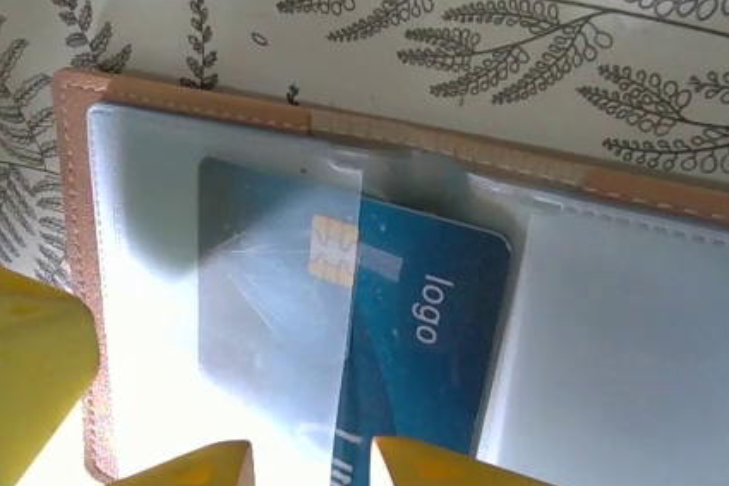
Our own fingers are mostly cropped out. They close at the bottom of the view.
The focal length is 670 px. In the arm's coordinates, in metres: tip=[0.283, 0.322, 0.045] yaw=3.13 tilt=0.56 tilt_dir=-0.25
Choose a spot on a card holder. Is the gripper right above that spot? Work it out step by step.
Card holder: pixel (671, 352)
Going straight down, the gripper lands at: (383, 392)
Gap right in the image ≈ 0.041 m
Gap up in the image ≈ 0.015 m
Image right, in the arm's axes = (cos(yaw), sin(yaw)) = (cos(3.13), sin(3.13)) = (-1.000, 0.012)
Image up, in the arm's axes = (-sin(yaw), cos(yaw)) = (-0.012, -1.000)
Move = gap right × image right + gap up × image up = 0.041 × (-1.000, 0.012) + 0.015 × (-0.012, -1.000) = (-0.041, -0.015) m
New position = tip + move = (0.283, 0.322) + (-0.041, -0.015) = (0.242, 0.307) m
Distance to move = √((-0.041)² + (-0.015)²) = 0.044 m
Lined up (within 0.02 m)? 0.044 ≥ 0.02, so no
